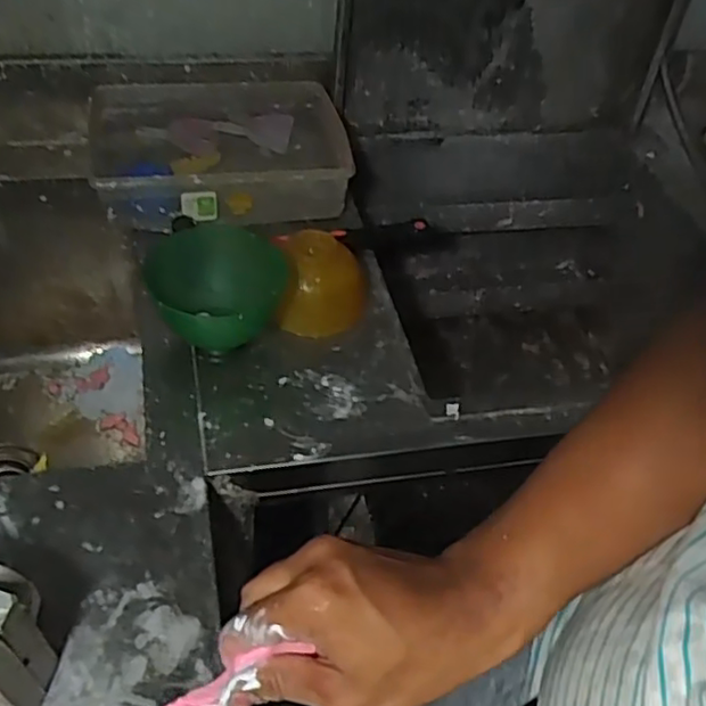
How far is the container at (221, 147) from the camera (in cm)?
81.2
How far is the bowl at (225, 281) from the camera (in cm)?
64.0
